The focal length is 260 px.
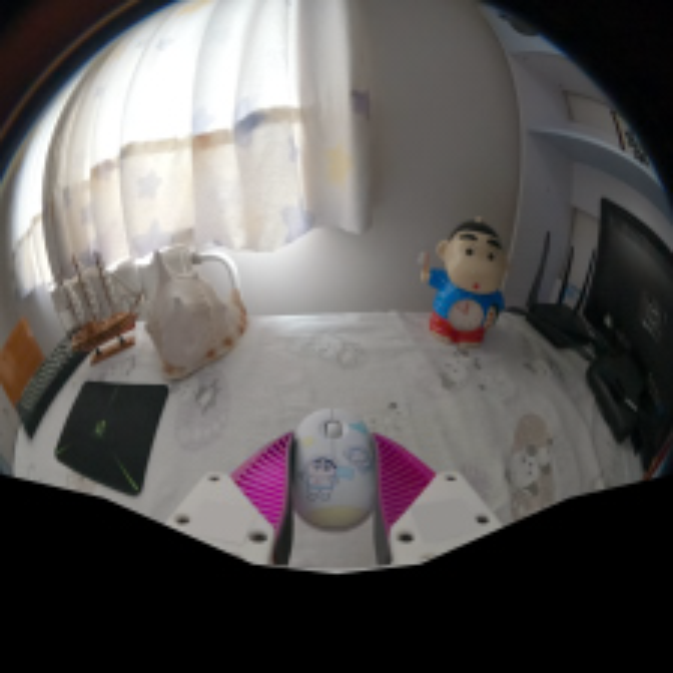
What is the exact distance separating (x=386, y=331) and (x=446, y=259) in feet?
0.572

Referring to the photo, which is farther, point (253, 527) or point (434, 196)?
point (434, 196)

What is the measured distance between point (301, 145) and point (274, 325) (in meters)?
0.427

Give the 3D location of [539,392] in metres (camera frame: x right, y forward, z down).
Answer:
(0.357, 0.351, 0.100)

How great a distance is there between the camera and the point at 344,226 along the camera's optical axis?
0.606m

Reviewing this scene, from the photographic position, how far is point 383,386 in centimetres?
38.2

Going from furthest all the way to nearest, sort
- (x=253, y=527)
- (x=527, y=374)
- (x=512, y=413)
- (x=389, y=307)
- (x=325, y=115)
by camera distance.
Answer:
(x=389, y=307)
(x=325, y=115)
(x=527, y=374)
(x=512, y=413)
(x=253, y=527)

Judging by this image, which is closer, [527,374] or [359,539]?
[359,539]

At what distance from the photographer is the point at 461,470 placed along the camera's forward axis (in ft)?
0.865

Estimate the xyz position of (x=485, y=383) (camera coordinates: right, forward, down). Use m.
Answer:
(0.244, 0.378, 0.078)

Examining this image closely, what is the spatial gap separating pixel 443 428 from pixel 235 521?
0.312 m

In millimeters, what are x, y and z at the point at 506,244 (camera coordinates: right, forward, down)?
(532, 664, -285)

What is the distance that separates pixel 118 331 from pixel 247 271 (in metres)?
0.411

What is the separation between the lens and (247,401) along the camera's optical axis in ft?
1.161

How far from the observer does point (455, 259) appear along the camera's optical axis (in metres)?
0.381

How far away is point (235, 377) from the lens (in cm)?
39.1

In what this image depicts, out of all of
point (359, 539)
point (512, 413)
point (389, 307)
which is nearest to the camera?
point (359, 539)

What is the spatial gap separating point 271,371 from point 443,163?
0.650m

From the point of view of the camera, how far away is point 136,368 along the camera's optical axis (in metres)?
0.387

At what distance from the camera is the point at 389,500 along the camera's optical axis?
0.273 feet

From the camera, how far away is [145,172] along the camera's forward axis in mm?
445

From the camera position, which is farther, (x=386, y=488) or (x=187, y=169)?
(x=187, y=169)

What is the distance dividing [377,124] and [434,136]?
0.152 metres
